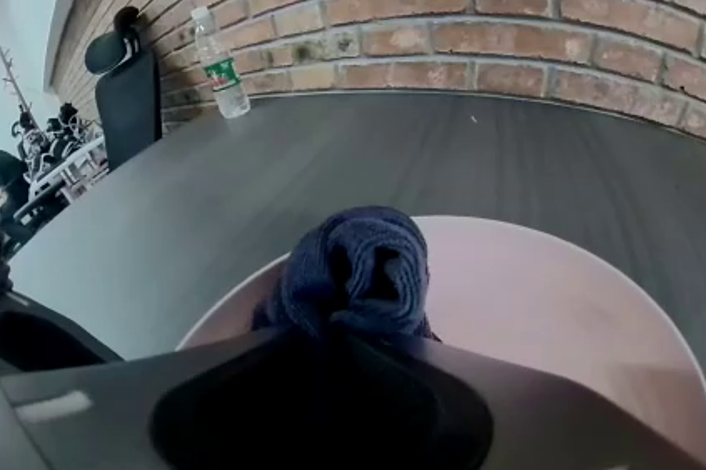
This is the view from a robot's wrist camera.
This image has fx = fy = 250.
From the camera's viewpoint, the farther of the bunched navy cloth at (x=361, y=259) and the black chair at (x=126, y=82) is the black chair.
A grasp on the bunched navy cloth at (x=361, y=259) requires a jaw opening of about 6.2 cm.
